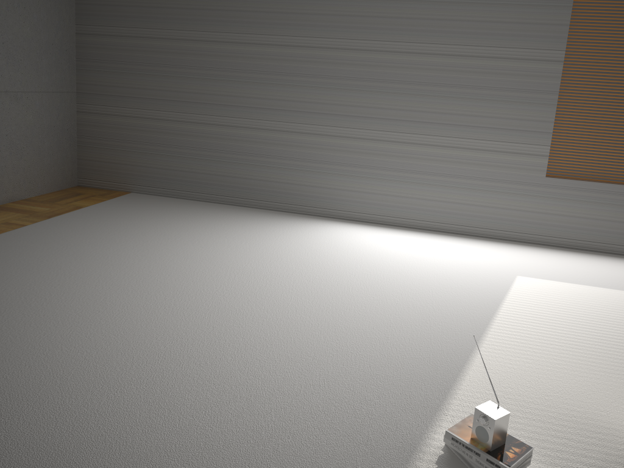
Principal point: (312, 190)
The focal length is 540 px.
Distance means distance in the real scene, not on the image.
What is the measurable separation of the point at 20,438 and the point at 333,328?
164 centimetres

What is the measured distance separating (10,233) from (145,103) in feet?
6.99

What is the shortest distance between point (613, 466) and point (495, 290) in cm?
186

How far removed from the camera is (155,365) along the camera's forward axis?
2.57 metres

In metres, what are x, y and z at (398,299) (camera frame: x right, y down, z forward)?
(0.58, 0.73, 3.61)

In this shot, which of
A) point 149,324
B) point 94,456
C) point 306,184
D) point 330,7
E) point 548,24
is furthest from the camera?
point 306,184

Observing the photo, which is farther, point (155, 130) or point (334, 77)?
point (155, 130)

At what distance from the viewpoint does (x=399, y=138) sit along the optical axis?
212 inches

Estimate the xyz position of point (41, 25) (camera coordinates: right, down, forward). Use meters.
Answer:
(-2.77, -1.70, 5.51)

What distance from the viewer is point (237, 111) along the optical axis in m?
5.73

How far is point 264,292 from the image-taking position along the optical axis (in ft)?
11.7

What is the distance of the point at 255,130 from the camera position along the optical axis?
572cm

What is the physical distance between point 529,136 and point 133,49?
4206 mm

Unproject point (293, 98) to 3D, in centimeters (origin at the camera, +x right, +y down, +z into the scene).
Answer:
(-19, -95, 556)

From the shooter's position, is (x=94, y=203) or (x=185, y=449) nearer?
(x=185, y=449)

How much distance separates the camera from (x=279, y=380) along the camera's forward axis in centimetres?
252

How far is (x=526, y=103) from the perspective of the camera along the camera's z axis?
5.04 metres

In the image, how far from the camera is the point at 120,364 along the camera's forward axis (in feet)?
8.39

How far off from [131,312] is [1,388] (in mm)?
872

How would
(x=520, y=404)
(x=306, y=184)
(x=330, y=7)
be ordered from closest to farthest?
(x=520, y=404) → (x=330, y=7) → (x=306, y=184)

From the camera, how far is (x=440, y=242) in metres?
5.07

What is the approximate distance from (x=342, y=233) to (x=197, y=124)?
2.04m

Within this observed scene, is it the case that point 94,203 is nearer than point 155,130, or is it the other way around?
point 94,203
